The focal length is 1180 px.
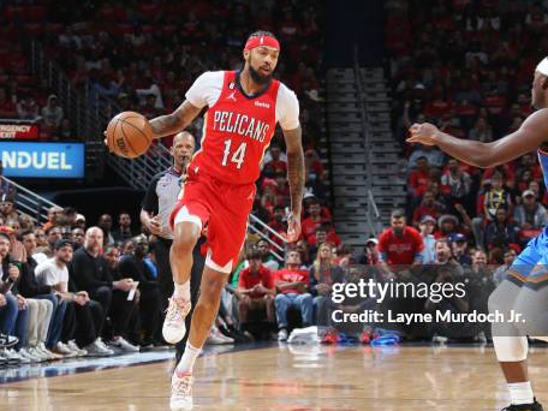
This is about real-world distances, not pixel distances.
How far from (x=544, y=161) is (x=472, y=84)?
702 inches

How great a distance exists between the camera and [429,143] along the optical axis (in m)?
5.53

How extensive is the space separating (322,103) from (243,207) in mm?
17307

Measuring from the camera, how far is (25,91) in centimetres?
2169

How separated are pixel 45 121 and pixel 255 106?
1382 cm

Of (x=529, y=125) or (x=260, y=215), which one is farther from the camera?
(x=260, y=215)

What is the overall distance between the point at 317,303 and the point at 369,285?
0.79 metres

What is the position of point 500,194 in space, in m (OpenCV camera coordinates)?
(3.46, -0.17, 18.01)

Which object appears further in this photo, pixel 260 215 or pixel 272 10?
pixel 272 10

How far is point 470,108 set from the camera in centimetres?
2276

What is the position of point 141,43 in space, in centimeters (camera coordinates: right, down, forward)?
(-272, -331, 2407)

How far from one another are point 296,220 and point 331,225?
38.3 ft

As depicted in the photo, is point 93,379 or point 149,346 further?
point 149,346

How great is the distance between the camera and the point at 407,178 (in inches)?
824

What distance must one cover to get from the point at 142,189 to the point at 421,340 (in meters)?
6.25

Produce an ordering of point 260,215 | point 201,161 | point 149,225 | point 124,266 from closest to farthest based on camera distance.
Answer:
point 201,161, point 149,225, point 124,266, point 260,215

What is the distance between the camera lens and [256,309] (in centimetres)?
1628

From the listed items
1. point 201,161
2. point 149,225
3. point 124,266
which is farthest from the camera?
point 124,266

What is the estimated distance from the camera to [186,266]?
22.5ft

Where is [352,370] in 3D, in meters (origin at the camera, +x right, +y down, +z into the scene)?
(0.71, 1.48, 10.55)

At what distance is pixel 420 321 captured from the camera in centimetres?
1564

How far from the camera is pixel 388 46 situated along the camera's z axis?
25625 mm

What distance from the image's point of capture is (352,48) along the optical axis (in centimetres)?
2581
